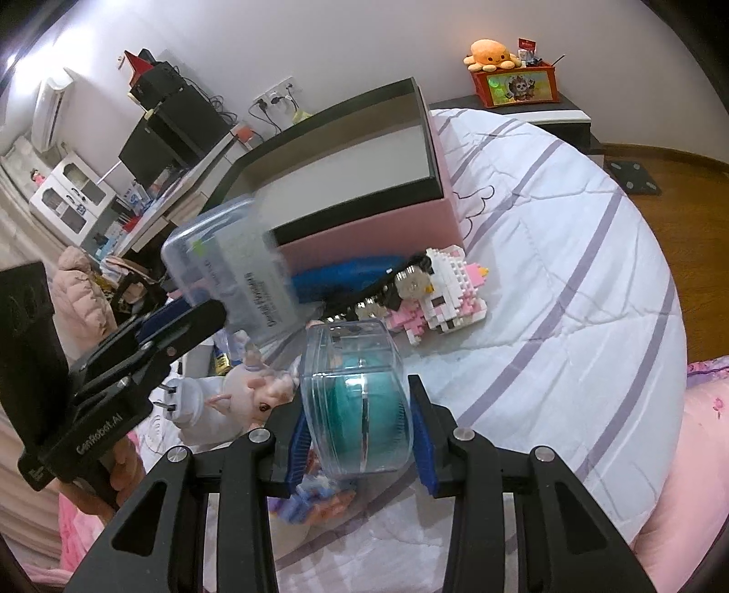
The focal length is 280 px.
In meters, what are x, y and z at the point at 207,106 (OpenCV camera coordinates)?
(-0.721, -0.978, 0.926)

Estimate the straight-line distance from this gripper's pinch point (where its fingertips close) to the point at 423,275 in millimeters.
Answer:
63

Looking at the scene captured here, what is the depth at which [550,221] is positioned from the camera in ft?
0.461

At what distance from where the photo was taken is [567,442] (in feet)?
0.285

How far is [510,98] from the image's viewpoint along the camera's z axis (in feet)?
2.275

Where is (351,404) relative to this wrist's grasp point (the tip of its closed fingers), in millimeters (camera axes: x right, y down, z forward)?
(-3, -9, -49)

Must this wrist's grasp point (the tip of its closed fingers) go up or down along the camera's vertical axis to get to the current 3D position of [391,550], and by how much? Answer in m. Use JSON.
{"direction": "down", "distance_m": 0.076}

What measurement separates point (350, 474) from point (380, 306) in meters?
0.084

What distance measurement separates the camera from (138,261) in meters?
1.504

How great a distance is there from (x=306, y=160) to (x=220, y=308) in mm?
304

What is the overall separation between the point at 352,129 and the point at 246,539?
1.279 ft

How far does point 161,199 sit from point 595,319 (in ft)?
5.446

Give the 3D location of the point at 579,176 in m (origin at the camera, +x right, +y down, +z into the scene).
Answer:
(0.165, -0.101, 0.142)

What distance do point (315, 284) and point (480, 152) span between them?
0.596 ft

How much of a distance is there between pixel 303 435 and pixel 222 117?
1.504m

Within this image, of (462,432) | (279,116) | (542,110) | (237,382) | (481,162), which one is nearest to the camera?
(462,432)

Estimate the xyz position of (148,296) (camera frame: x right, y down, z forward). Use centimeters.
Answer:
(-135.5, -9.8, 145.2)

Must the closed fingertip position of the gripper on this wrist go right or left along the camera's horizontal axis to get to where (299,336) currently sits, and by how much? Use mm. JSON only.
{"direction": "left", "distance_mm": 41}

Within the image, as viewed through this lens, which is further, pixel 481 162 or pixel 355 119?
pixel 355 119

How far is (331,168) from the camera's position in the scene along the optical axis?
299 mm

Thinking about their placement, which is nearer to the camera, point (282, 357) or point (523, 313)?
point (523, 313)

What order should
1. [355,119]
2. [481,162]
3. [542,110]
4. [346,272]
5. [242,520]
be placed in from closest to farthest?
[242,520], [346,272], [481,162], [355,119], [542,110]

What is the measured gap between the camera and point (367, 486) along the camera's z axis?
4.72 inches

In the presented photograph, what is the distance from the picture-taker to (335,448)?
8.4cm

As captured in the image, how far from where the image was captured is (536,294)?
12.7 cm

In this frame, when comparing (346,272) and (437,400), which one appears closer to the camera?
(437,400)

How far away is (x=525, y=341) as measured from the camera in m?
0.119
